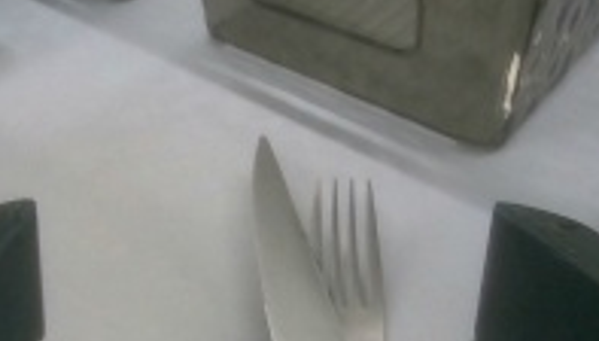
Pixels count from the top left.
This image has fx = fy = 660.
The camera sees the surface at (500, 95) at a depth of twenty-four centimetres.
The estimated distance from the surface at (424, 272) to the surface at (357, 168) is five centimetres.
The surface at (223, 159) is at a depth of twenty-six centimetres.
The camera sees the surface at (424, 272) at a depth of twenty-two centimetres.
The distance from the surface at (80, 254) to the surface at (202, 28) is fifteen centimetres.
The depth at the surface at (80, 254) is twenty-three centimetres.
